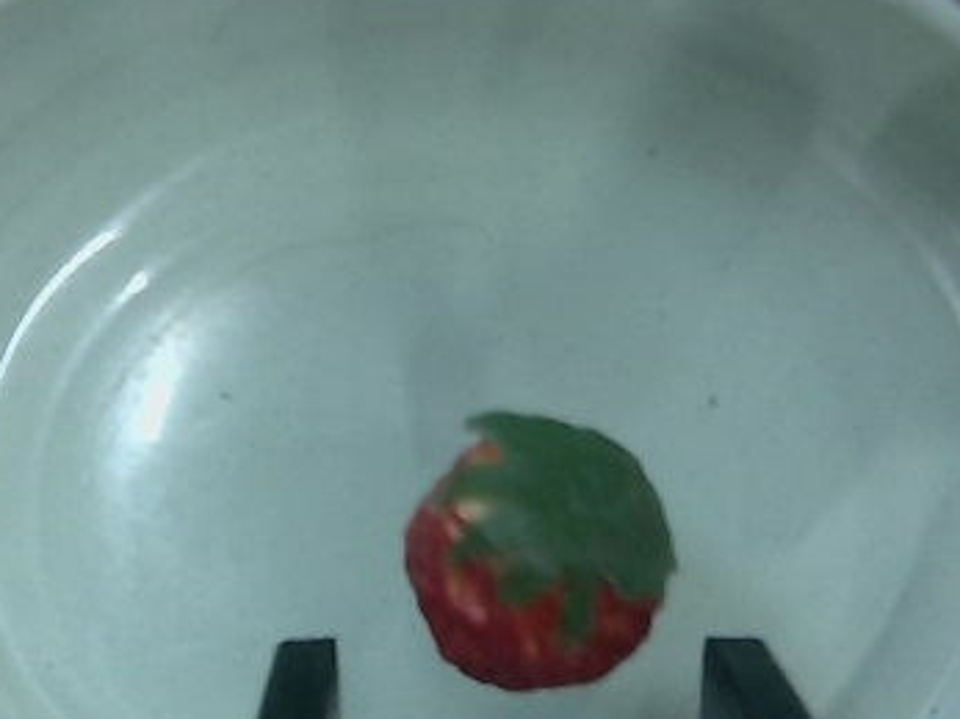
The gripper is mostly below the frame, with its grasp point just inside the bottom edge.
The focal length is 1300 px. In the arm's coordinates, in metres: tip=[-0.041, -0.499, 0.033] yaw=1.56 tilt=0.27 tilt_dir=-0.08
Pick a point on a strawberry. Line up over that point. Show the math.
Strawberry: at (540, 543)
Spot straight below the gripper: (523, 663)
Error right in the picture ≈ 0.003 m
Error up in the picture ≈ 0.015 m
Picture right, in the arm's axes = (cos(yaw), sin(yaw)) = (cos(1.56), sin(1.56)) = (0.011, 1.000)
Picture up, in the arm's axes = (-sin(yaw), cos(yaw)) = (-1.000, 0.011)
Move = error right × picture right + error up × picture up = 0.003 × (0.011, 1.000) + 0.015 × (-1.000, 0.011) = (-0.015, 0.003) m
Target = tip + move = (-0.041, -0.499) + (-0.015, 0.003) = (-0.056, -0.496) m
Length of the move = √((-0.015)² + 0.003²) = 0.015 m
Lined up already (within 0.02 m)? 0.015 < 0.02, so yes
